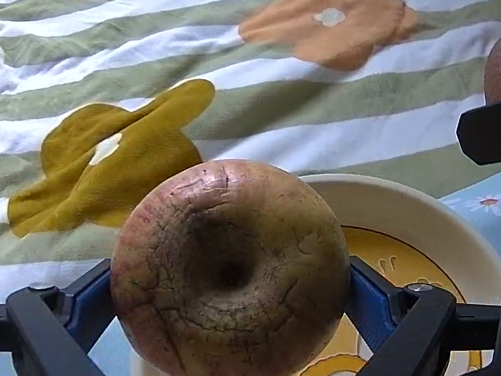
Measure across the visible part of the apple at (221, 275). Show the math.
True size ~ 6.3 cm
Edge pixels: (110, 275), (349, 275)
Apparent size = 349 - 110 = 239 px
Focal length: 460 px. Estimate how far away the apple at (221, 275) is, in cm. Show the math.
Distance from the camera = focal length * true size / apparent size = 460 * 6.3 / 239 = 12.1 cm
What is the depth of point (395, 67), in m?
0.624
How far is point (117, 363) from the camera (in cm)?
23.5
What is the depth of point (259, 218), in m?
0.117
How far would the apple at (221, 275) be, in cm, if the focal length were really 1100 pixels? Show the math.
Distance from the camera = focal length * true size / apparent size = 1100 * 6.3 / 239 = 29.0 cm
